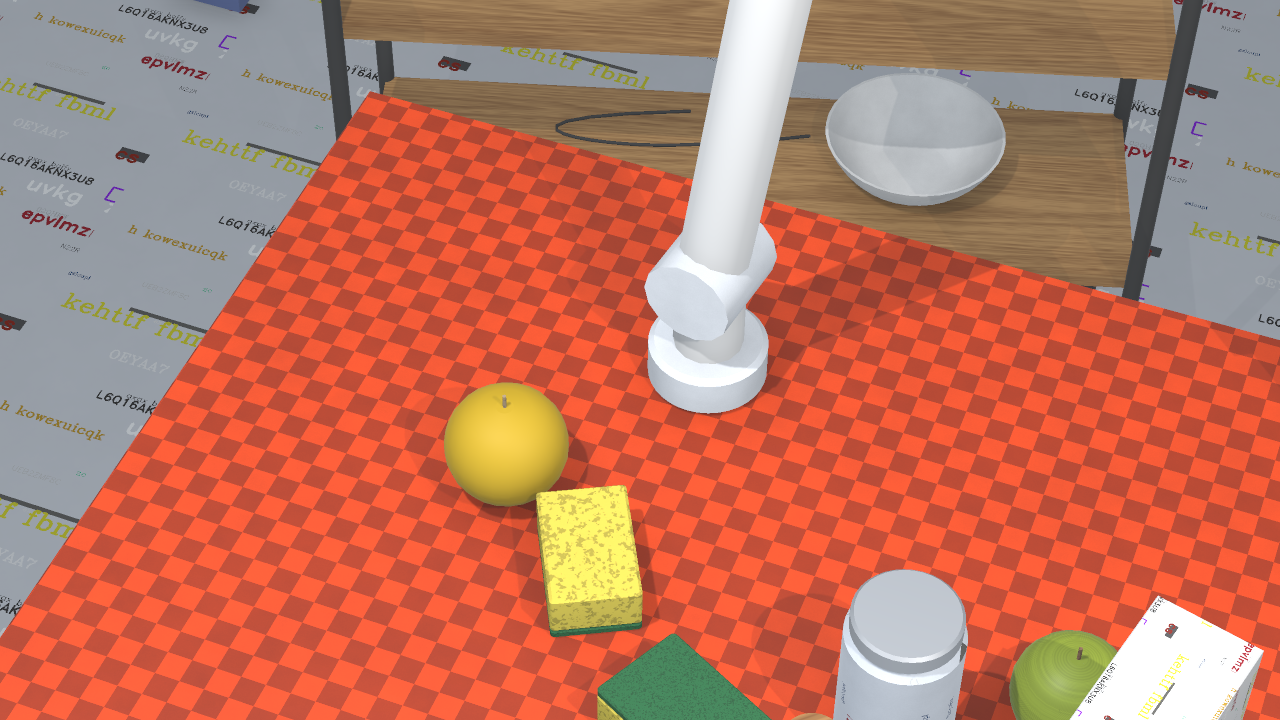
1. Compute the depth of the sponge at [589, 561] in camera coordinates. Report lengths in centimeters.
166 cm
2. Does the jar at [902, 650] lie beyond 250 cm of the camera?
no
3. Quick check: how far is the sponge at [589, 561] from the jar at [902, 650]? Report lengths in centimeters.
25 cm
